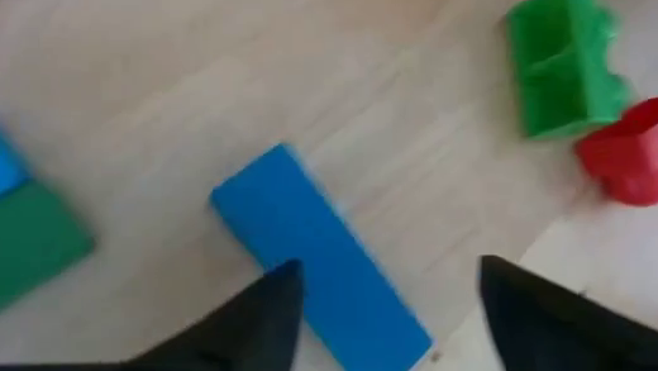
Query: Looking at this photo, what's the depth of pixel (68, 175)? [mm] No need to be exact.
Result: Roughly 128 mm
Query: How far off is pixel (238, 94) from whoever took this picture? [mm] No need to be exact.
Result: Roughly 147 mm
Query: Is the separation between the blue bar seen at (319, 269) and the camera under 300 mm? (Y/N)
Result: Y
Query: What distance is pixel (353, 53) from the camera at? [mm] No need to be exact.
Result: Roughly 164 mm
